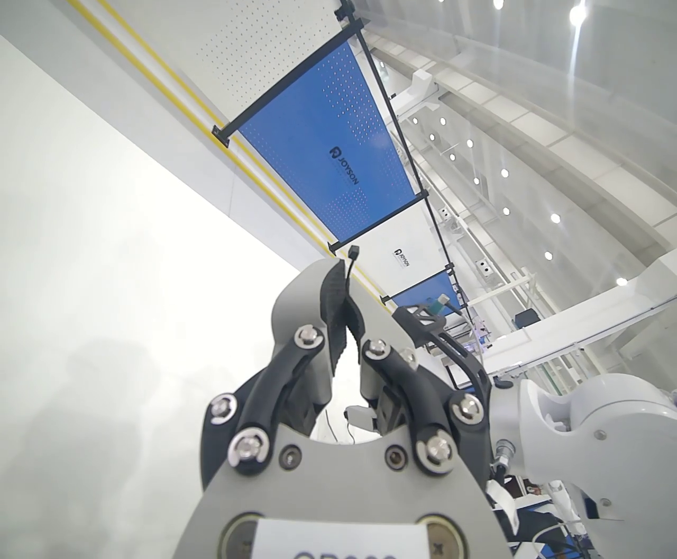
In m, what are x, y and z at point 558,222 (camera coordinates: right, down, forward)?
(3.859, -1.030, 4.397)

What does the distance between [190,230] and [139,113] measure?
58.37 inches

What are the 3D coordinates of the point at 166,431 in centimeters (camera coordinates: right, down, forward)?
(-13.4, 11.4, 18.2)

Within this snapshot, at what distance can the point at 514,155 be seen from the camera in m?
4.701

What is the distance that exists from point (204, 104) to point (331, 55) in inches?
36.86

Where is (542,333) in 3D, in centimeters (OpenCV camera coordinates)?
(326.3, 89.3, 404.0)

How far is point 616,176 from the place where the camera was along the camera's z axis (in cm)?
332.7

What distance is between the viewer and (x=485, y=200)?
595.1 centimetres

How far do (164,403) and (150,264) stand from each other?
12.7cm

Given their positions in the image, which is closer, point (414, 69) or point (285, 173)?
point (285, 173)

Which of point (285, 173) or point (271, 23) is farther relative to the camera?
point (285, 173)

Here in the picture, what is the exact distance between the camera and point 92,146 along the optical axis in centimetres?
22.8

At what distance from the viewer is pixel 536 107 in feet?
13.226

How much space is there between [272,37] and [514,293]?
5621 mm

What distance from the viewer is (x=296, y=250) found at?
7.238ft

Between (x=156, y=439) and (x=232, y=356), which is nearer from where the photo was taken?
(x=156, y=439)

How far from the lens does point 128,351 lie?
0.185 meters

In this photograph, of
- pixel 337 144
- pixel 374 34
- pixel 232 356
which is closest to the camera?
pixel 232 356

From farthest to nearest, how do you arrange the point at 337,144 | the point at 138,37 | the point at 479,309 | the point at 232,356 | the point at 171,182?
1. the point at 479,309
2. the point at 337,144
3. the point at 138,37
4. the point at 171,182
5. the point at 232,356

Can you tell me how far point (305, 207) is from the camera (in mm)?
2570

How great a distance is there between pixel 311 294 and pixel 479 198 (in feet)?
23.329

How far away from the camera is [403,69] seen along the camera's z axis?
227.36 inches

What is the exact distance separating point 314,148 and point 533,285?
202.74 inches
